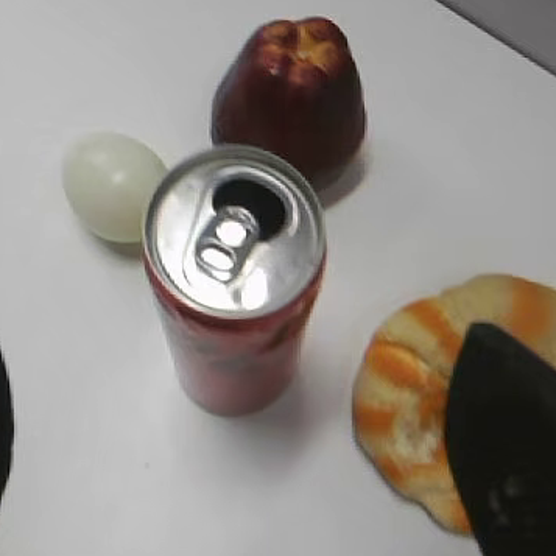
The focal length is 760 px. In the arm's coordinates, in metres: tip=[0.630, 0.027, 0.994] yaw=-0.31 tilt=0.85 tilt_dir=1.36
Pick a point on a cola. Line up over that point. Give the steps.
Cola: pixel (235, 279)
Going straight down, the gripper lands at: (284, 505)
Gap right in the picture ~ -0.007 m
Gap up in the picture ~ 0.051 m
Picture right, in the arm's axes = (cos(yaw), sin(yaw)) = (cos(-0.31), sin(-0.31)) = (0.952, -0.305)
Picture up, in the arm's axes = (-sin(yaw), cos(yaw)) = (0.305, 0.952)
Move = gap right * picture right + gap up * picture up = -0.007 * (0.952, -0.305) + 0.051 * (0.305, 0.952) = (0.009, 0.051) m
New position = tip + move = (0.630, 0.027) + (0.009, 0.051) = (0.639, 0.078) m
Distance to move = sqrt(0.009**2 + 0.051**2) = 0.052 m
Already lined up (within 0.02 m)? 0.052 >= 0.02, so no
